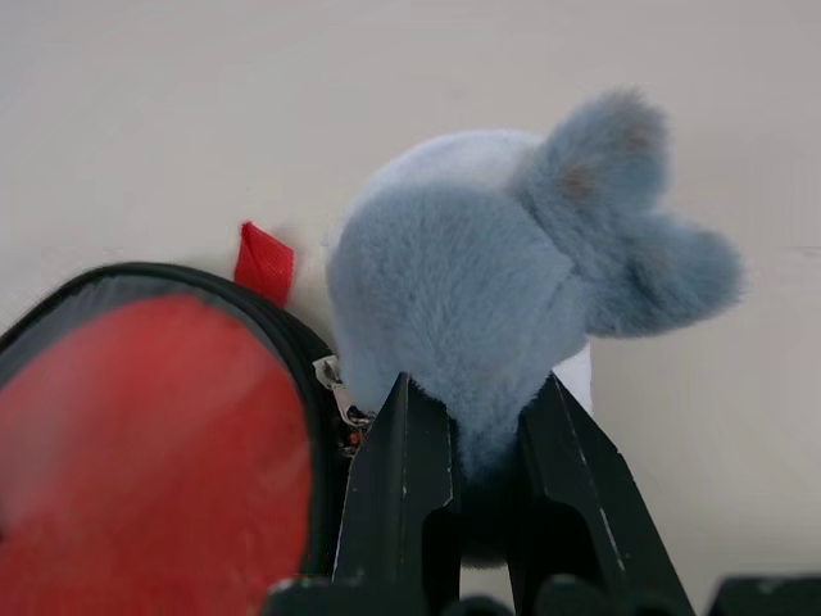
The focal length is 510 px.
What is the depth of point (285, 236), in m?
0.20
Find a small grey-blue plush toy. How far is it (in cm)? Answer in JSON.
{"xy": [497, 247], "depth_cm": 7.1}
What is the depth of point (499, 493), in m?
0.07
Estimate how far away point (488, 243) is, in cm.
7.1
